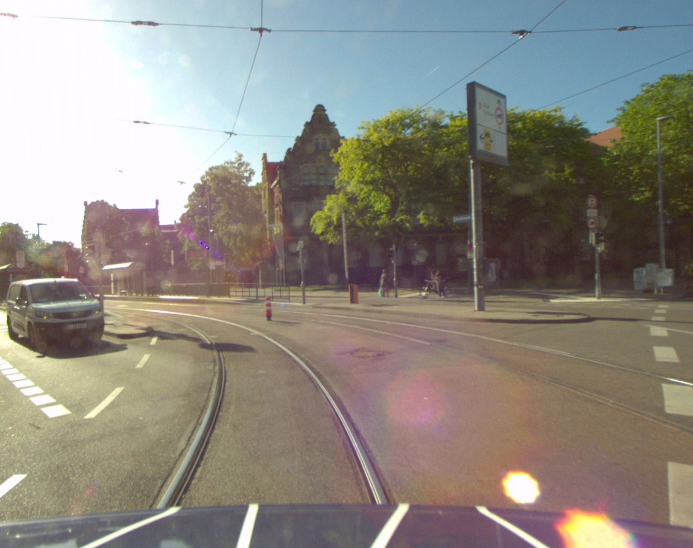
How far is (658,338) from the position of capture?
1134cm

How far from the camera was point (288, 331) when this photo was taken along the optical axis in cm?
1394

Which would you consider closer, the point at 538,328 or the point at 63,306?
the point at 63,306

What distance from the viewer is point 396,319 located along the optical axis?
16.1 m

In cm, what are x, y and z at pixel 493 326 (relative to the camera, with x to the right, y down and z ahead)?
(370, 144, 1300)

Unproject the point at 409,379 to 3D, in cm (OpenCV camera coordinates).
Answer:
(89, 168, 742)

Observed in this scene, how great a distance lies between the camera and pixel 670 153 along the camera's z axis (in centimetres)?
3762

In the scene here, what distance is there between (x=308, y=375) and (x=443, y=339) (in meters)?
5.25

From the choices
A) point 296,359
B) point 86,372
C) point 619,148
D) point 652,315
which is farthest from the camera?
point 619,148

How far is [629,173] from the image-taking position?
139ft

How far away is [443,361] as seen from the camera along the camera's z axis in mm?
9040

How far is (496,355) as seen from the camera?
31.1ft

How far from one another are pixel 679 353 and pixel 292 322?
1042cm

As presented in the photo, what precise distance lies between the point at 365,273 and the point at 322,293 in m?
10.2

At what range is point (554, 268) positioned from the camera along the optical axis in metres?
61.4

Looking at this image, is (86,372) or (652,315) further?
(652,315)

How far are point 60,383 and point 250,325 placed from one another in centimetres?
876

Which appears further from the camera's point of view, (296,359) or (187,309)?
(187,309)

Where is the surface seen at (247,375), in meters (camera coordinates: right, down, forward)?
(-1.84, 1.82, 7.77)

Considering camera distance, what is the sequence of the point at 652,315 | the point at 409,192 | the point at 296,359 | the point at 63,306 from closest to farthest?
the point at 296,359
the point at 63,306
the point at 652,315
the point at 409,192

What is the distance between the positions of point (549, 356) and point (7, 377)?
10292 millimetres

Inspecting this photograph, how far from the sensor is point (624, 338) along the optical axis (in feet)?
37.3

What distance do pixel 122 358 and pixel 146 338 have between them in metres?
2.48
